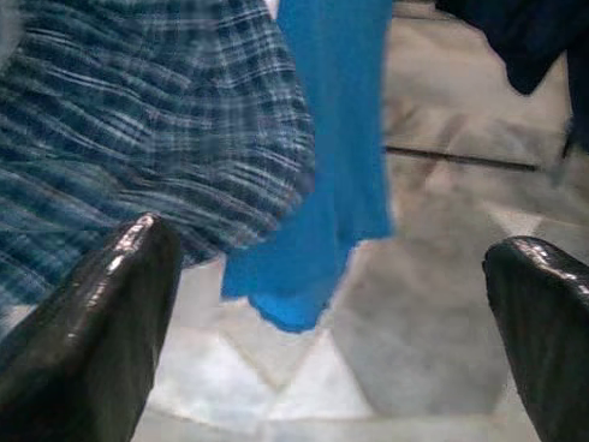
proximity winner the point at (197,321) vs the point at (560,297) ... the point at (560,297)
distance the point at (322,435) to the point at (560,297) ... 0.74 m
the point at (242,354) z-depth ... 0.82 m
